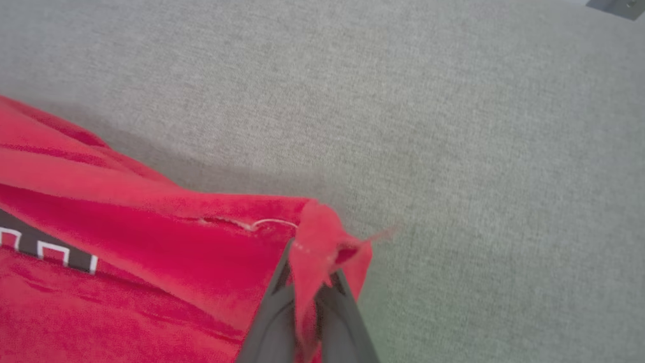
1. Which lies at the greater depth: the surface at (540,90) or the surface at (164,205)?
surface at (540,90)
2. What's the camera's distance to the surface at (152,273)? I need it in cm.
15.3
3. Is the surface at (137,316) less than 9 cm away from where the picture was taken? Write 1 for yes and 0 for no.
0
